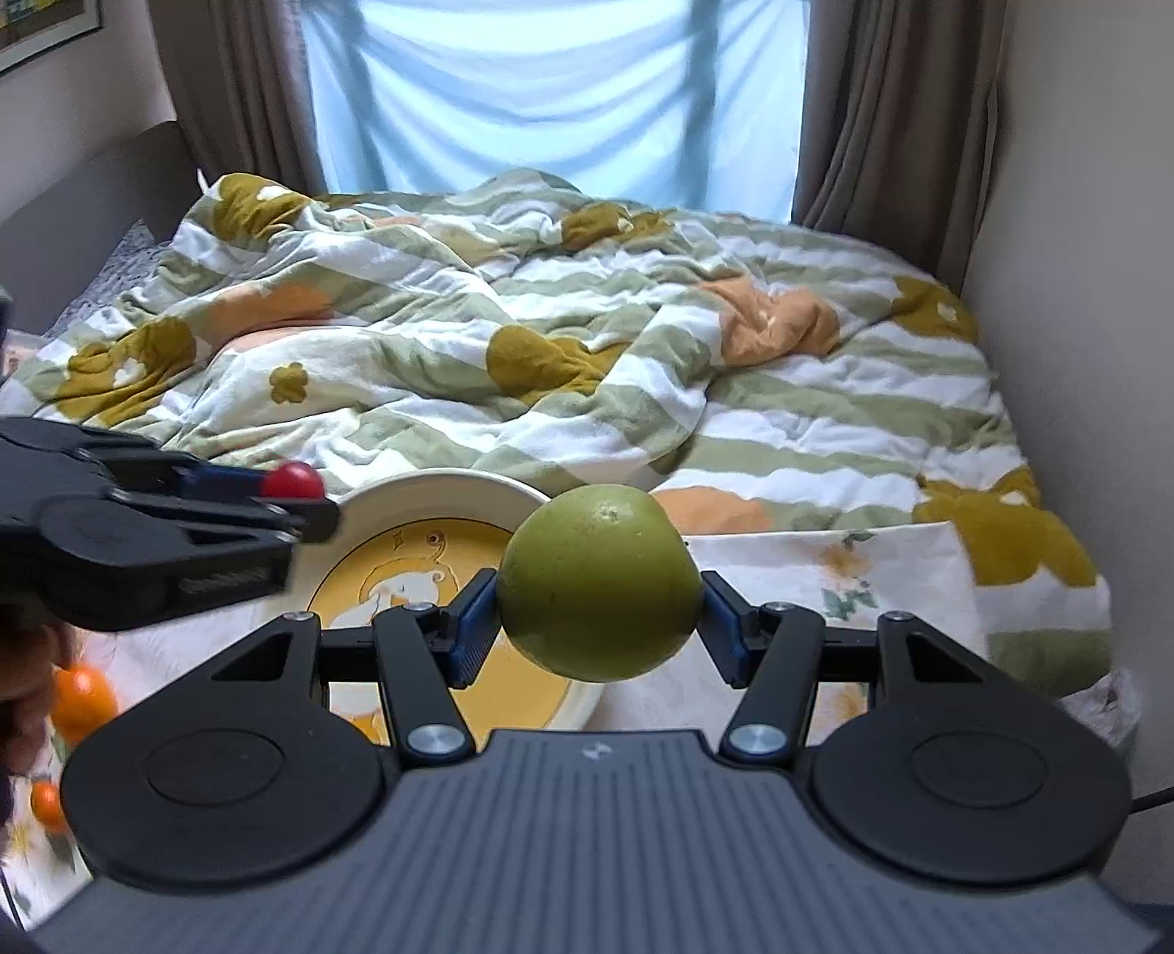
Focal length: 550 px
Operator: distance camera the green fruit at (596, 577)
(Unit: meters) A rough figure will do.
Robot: approx. 0.11 meters
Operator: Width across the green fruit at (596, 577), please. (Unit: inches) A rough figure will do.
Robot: approx. 2 inches
